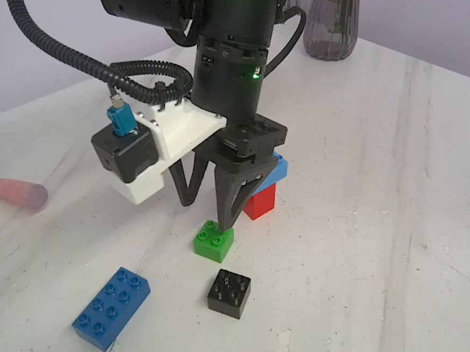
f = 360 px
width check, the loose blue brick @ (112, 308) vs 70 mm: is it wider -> no
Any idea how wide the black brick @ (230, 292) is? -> approximately 37 mm
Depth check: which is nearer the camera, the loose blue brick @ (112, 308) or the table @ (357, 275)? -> the loose blue brick
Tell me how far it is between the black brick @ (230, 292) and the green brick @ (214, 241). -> approximately 60 mm
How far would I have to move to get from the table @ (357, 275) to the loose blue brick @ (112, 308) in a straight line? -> approximately 238 mm
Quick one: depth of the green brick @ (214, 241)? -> approximately 378 mm
